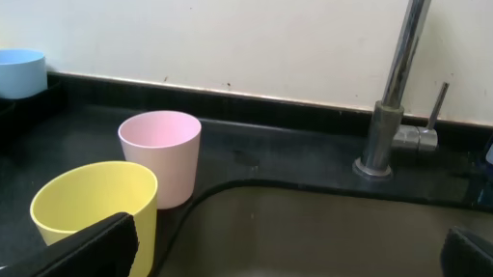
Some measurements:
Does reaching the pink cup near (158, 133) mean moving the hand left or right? left
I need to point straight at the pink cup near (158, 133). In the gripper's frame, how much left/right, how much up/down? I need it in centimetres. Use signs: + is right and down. (-14.7, 9.7)
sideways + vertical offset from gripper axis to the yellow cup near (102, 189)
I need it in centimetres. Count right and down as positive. (-15.4, 9.2)
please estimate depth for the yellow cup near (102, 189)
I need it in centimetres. 25.5
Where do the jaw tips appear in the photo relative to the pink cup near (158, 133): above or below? below
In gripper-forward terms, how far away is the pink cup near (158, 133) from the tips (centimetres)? 22.5
